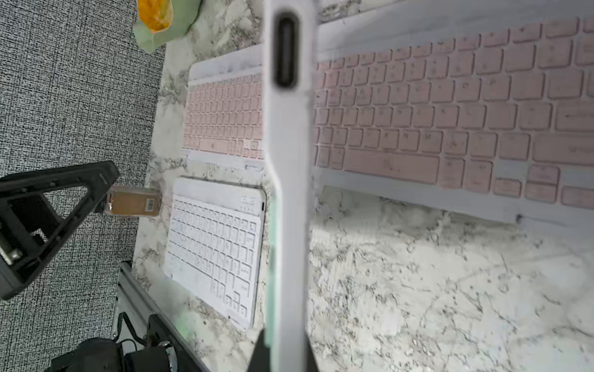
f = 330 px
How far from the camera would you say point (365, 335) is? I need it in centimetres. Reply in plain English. The depth is 28.3 cm.
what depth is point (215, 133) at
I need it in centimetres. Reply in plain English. Somewhere near 49.2 cm.
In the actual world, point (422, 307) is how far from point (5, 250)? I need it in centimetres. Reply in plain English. approx 27.8 cm
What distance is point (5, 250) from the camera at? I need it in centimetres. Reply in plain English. Close to 20.1 cm.
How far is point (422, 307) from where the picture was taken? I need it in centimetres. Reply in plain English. The camera is 25.0 cm from point (422, 307).
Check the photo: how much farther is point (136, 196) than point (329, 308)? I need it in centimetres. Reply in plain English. 28.2 cm behind.
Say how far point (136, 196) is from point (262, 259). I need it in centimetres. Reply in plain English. About 33.2 cm.
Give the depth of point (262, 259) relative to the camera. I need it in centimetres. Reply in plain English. I'd estimate 38.6 cm.
